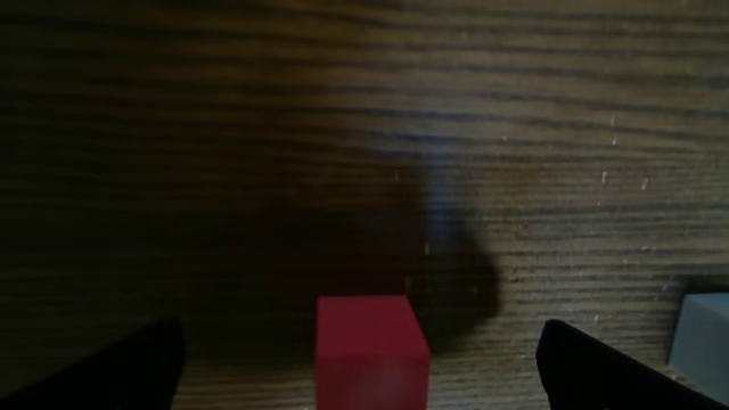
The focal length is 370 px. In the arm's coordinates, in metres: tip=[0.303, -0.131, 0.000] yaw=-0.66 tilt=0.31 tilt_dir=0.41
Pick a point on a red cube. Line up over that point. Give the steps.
Red cube: at (373, 352)
Spot straight below the gripper: (357, 342)
Error right in the image ≈ 0.002 m
Error up in the image ≈ 0.008 m (as if seen from straight overhead; perspective puts the point's pixel below the landing spot)
Image right, in the arm's axes = (cos(yaw), sin(yaw)) = (cos(-0.66), sin(-0.66)) = (0.790, -0.613)
Image up, in the arm's axes = (-sin(yaw), cos(yaw)) = (0.613, 0.790)
Move = error right · image right + error up · image up = 0.002 · (0.790, -0.613) + 0.008 · (0.613, 0.790) = (0.006, 0.005) m
Goal = tip + move = (0.303, -0.131) + (0.006, 0.005) = (0.309, -0.126) m
Length of the move = √(0.006² + 0.005²) = 0.008 m
Lined up before the move (within 0.02 m)? 0.008 < 0.02, so yes
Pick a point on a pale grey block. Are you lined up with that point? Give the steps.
Pale grey block: at (699, 352)
Spot straight below the gripper: (357, 342)
Error right in the image ≈ 0.104 m
Error up in the image ≈ -0.012 m
Image right, in the arm's axes = (cos(yaw), sin(yaw)) = (cos(-0.66), sin(-0.66)) = (0.790, -0.613)
Image up, in the arm's axes = (-sin(yaw), cos(yaw)) = (0.613, 0.790)
Move = error right · image right + error up · image up = 0.104 · (0.790, -0.613) + (-0.012) · (0.613, 0.790) = (0.075, -0.073) m
Goal = tip + move = (0.303, -0.131) + (0.075, -0.073) = (0.378, -0.204) m
Length of the move = √(0.075² + (-0.073)²) = 0.105 m
Lined up (within 0.02 m)? 0.105 ≥ 0.02, so no
